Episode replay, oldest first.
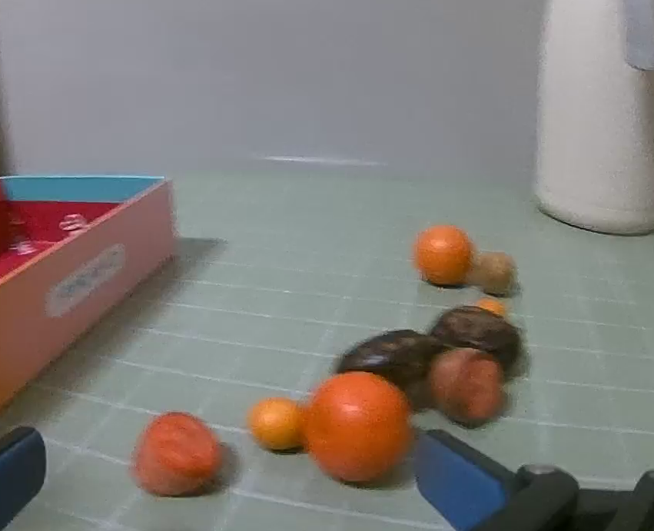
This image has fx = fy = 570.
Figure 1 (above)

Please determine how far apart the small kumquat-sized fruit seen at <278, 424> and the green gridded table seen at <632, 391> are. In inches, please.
About 7.0 in apart.

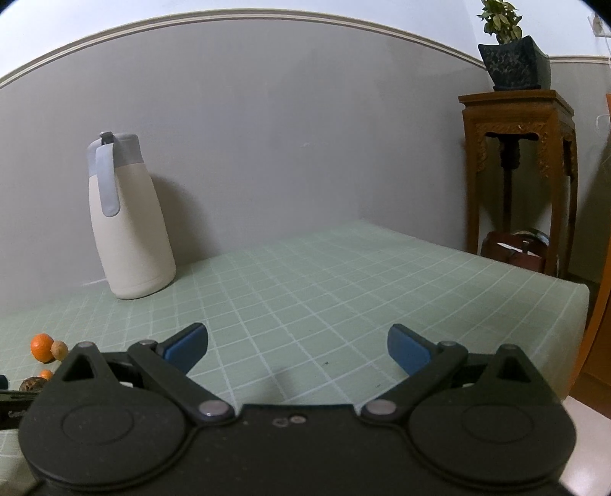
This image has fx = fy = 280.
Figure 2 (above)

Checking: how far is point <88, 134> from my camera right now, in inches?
16.5 in from the camera.

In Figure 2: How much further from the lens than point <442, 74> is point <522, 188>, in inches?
About 6.5 in further away.

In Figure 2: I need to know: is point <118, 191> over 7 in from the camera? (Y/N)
Y

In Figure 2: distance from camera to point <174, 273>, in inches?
Around 18.5 in.

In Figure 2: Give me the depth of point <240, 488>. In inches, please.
About 1.4 in from the camera.

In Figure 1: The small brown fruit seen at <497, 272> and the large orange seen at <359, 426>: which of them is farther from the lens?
The small brown fruit is further.

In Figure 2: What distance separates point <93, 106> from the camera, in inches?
Roughly 16.0 in.

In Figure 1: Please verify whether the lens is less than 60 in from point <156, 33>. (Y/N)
Y

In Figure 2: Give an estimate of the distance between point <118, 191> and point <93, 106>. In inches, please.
About 10.2 in, straight-line.

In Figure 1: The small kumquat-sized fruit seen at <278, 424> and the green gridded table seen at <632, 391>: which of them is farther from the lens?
The green gridded table, I'd say.

